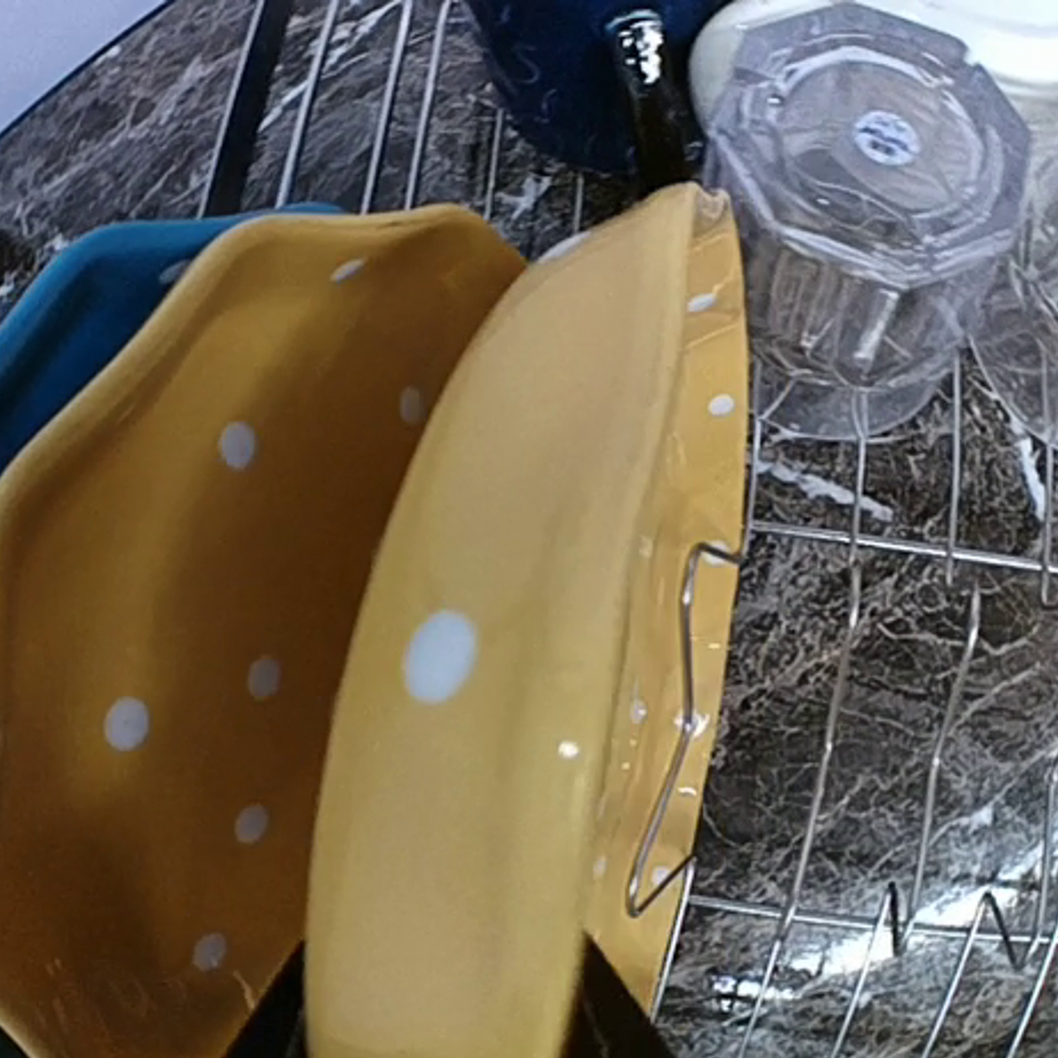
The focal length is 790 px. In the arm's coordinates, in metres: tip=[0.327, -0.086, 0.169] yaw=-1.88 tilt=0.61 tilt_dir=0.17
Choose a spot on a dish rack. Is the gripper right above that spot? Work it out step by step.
Dish rack: at (997, 557)
Going straight down, the gripper lands at: (446, 968)
Gap right in the picture ≈ 0.134 m
Gap up in the picture ≈ 0.061 m
Picture right, in the arm's axes = (cos(yaw), sin(yaw)) = (cos(-1.88), sin(-1.88)) = (-0.304, -0.953)
Picture up, in the arm's axes = (-sin(yaw), cos(yaw)) = (0.953, -0.304)
Move = gap right × picture right + gap up × picture up = 0.134 × (-0.304, -0.953) + 0.061 × (0.953, -0.304) = (0.017, -0.146) m
Goal = tip + move = (0.327, -0.086) + (0.017, -0.146) = (0.344, -0.232) m
Length of the move = √(0.017² + (-0.146)²) = 0.147 m
Lined up (within 0.02 m)? 0.147 ≥ 0.02, so no
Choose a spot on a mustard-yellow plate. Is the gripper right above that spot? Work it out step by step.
Mustard-yellow plate: at (493, 665)
Going straight down, the gripper lands at: (446, 968)
Gap right in the picture ≈ 0.012 m
Gap up in the picture ≈ 0.041 m
Picture right, in the arm's axes = (cos(yaw), sin(yaw)) = (cos(-1.88), sin(-1.88)) = (-0.304, -0.953)
Picture up, in the arm's axes = (-sin(yaw), cos(yaw)) = (0.953, -0.304)
Move = gap right × picture right + gap up × picture up = 0.012 × (-0.304, -0.953) + 0.041 × (0.953, -0.304) = (0.035, -0.024) m
Goal = tip + move = (0.327, -0.086) + (0.035, -0.024) = (0.362, -0.110) m
Length of the move = √(0.035² + (-0.024)²) = 0.042 m
Lined up (within 0.02 m)? 0.042 ≥ 0.02, so no
